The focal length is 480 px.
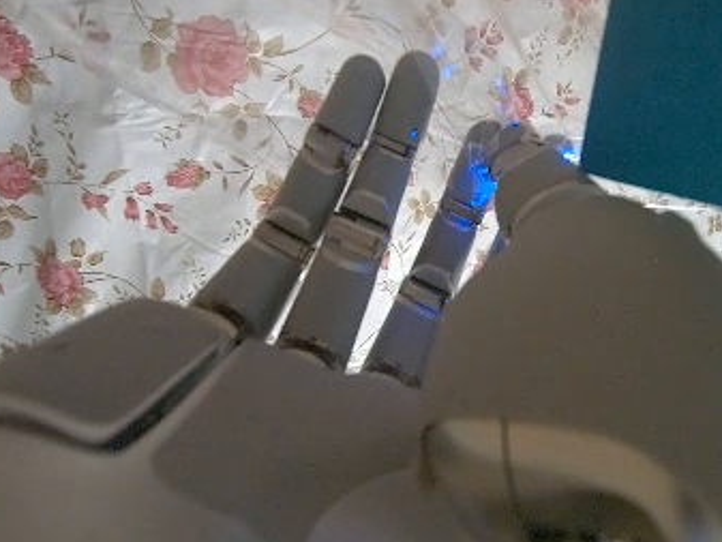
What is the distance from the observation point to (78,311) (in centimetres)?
66.4

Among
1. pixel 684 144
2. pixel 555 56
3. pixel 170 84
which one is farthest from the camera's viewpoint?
pixel 555 56

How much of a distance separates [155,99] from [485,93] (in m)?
0.404

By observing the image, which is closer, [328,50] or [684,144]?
[684,144]

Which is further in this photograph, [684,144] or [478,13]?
[478,13]

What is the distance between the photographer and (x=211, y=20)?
54.2 centimetres

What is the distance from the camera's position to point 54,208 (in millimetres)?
609

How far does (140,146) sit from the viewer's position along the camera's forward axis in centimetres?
58.7

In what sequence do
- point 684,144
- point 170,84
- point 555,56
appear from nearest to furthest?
point 684,144 < point 170,84 < point 555,56

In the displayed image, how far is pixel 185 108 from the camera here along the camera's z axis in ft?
1.896

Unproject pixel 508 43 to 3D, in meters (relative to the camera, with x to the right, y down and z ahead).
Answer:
(0.199, -0.279, 0.607)

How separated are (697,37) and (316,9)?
0.549m

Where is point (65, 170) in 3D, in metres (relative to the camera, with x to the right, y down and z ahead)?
(-0.326, -0.106, 0.589)

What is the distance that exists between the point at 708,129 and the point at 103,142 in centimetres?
61.6

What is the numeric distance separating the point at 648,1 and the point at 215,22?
0.550m

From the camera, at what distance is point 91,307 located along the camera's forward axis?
26.09 inches

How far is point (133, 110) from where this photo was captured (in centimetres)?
56.8

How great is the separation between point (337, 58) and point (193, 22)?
15.8cm

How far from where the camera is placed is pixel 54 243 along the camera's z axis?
2.050ft

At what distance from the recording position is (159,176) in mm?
607

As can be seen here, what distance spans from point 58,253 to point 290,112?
1.041 feet

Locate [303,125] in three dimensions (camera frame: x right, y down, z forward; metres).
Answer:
(-0.069, -0.172, 0.620)

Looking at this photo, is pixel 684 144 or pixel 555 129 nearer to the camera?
pixel 684 144
